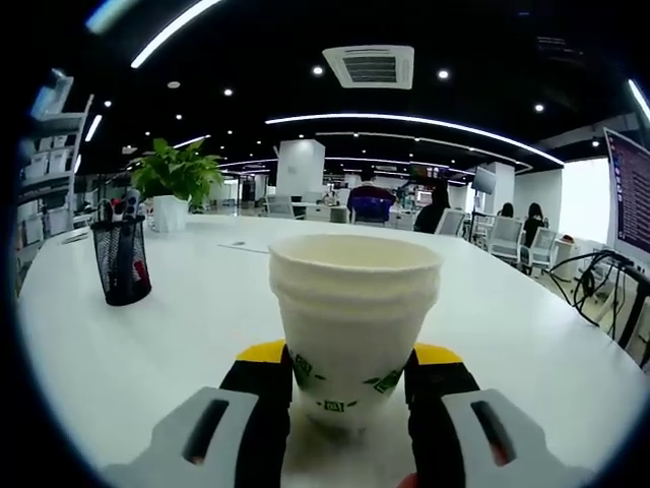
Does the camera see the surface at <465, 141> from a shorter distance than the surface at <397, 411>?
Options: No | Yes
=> No
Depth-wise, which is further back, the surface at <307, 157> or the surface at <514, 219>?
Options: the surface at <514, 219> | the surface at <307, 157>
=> the surface at <307, 157>
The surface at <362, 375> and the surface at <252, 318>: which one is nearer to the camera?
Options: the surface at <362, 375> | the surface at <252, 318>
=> the surface at <362, 375>
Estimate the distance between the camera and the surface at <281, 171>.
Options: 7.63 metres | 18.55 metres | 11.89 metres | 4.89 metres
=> 4.89 metres
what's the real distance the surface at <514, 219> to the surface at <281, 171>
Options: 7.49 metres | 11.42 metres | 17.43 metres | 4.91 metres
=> 4.91 metres
